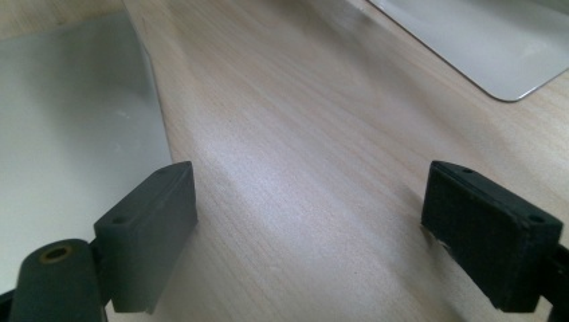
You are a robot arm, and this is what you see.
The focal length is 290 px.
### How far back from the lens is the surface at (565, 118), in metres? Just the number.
0.122

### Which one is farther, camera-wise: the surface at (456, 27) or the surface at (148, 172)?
surface at (456, 27)

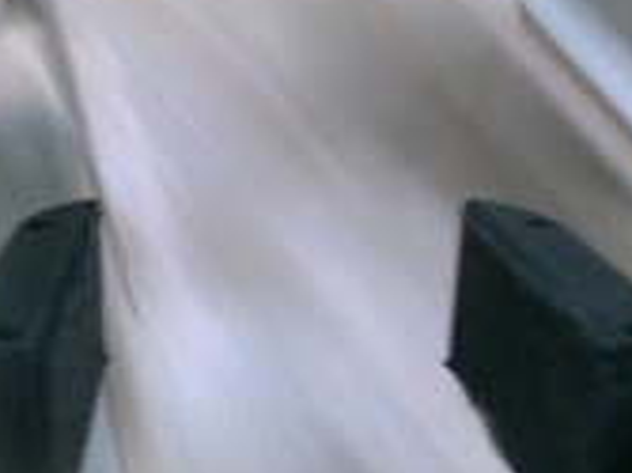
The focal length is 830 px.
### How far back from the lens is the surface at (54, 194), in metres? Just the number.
0.169

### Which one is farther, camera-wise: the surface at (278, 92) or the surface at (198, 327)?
surface at (278, 92)

